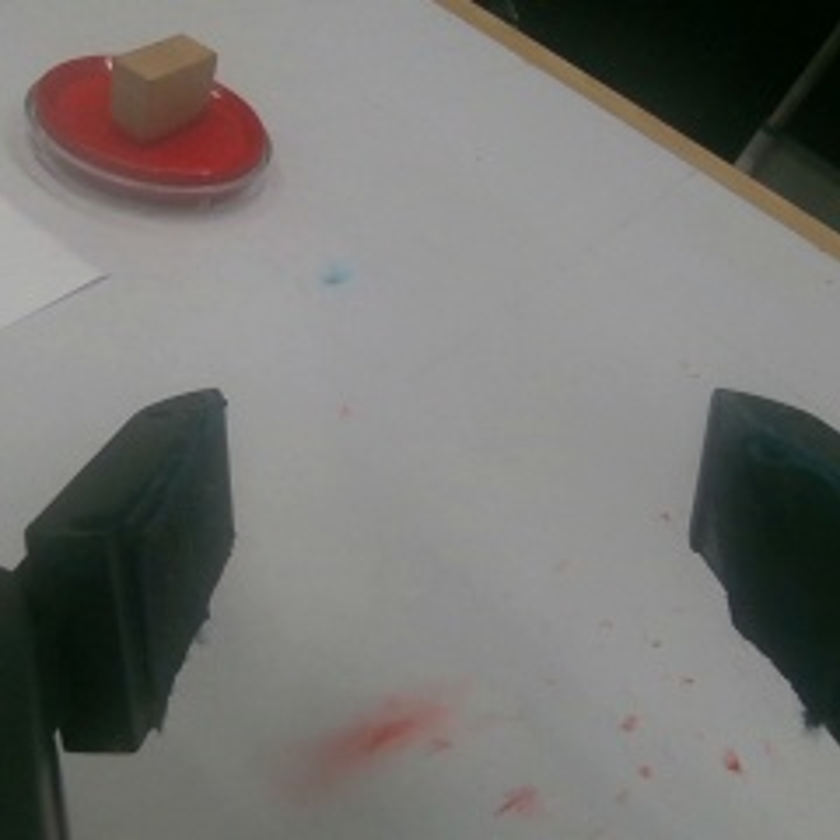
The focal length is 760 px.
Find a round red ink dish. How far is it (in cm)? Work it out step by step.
Pixel: (197, 166)
Edge pixels: (25, 104), (267, 162)
Apparent span = √((267 - 25)² + (162 - 104)²) = 249 px
Physical span ≈ 7.7 cm
Depth = focal length × physical span / apparent span = 760 × 7.7 / 249 = 23.5 cm
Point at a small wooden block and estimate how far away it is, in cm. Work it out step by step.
Pixel: (166, 71)
Edge pixels: (113, 106), (215, 69)
Apparent span = √((215 - 113)² + (106 - 69)²) = 109 px
Physical span ≈ 3.7 cm
Depth = focal length × physical span / apparent span = 760 × 3.7 / 109 = 25.8 cm
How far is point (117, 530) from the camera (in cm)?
6.8
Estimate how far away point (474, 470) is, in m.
0.217
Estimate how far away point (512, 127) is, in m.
0.383
